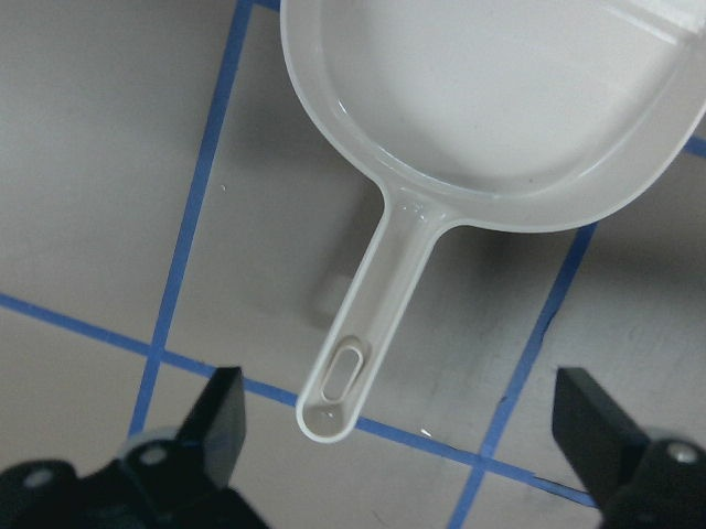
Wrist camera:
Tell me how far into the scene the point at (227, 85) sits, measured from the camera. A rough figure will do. The estimated depth of the point at (227, 85) from the camera is 31 cm.
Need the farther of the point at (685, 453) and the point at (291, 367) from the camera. Seen from the camera, of the point at (685, 453) and the point at (291, 367) the further one is the point at (291, 367).
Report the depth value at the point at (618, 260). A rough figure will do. From the viewpoint of this photo, the point at (618, 260) is 31 cm away.
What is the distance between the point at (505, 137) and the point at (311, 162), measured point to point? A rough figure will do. The estimated distance from the point at (311, 162) to the point at (505, 137) is 12 cm.
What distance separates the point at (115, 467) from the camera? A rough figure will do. The z-distance from the camera to the point at (115, 467) is 10 cm.
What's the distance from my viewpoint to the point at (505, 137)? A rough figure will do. The camera is separated from the point at (505, 137) by 30 cm.
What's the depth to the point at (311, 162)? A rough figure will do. The z-distance from the camera to the point at (311, 162) is 32 cm.
